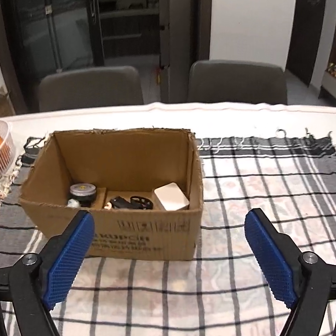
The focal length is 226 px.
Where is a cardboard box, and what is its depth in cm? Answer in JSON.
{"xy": [125, 228], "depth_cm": 25.2}
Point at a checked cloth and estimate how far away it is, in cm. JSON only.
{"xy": [257, 192], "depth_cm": 42.9}
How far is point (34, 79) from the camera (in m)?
1.530
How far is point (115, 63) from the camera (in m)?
3.067
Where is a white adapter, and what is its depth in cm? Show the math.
Position in the image: (171, 197)
Opposite edges: (161, 204), (181, 191)
Size in the image = √((181 − 161)² + (204 − 191)²) = 24 px
True size ≈ 4.2 cm
Distance from the camera = focal length × true size ÷ size in the image = 226 × 4.2 ÷ 24 = 39.6 cm
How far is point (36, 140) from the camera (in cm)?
57.3
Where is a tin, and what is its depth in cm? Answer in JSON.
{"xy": [83, 191], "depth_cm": 37.6}
